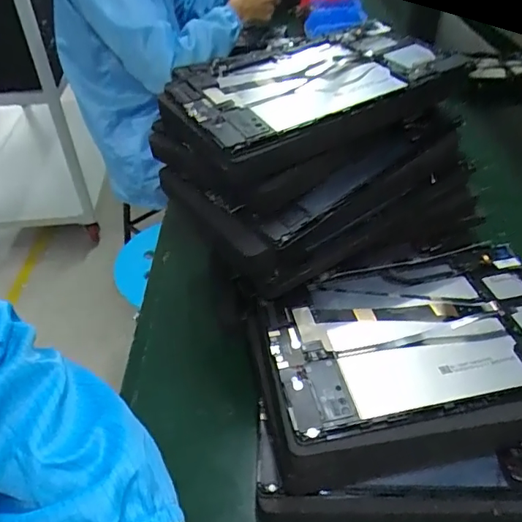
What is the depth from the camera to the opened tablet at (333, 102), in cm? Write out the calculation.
Opposite edges: (178, 139), (456, 53)
True size parallel to the image plane ≈ 26.2 cm
Apparent size = √((456 − 178)² + (139 − 53)²) = 291 px
Focal length ≈ 480 px
Distance = focal length × true size / apparent size = 480 × 26.2 / 291 = 43.2 cm
